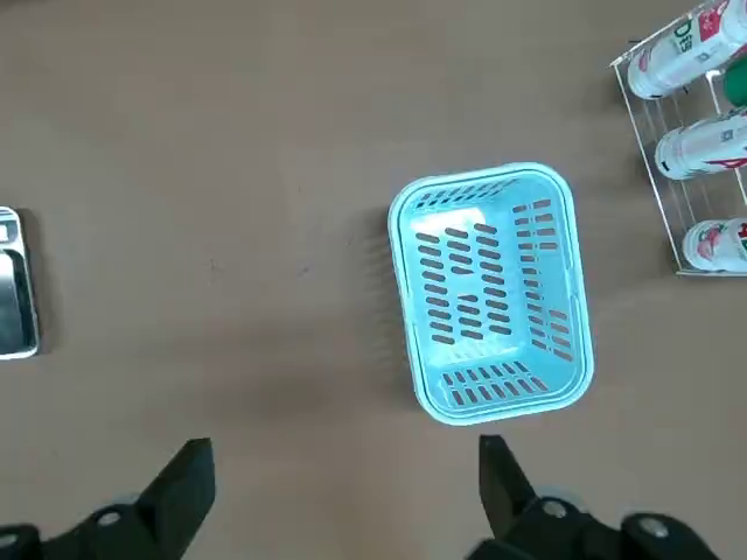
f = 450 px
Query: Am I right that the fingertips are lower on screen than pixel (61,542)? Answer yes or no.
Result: no
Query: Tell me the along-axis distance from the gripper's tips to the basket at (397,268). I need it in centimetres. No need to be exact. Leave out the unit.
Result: 34
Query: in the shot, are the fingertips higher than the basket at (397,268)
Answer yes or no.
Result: no
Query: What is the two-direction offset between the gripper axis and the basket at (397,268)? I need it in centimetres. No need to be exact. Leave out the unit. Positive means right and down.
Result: (3, -3)
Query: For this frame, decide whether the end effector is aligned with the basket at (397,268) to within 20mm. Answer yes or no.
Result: no
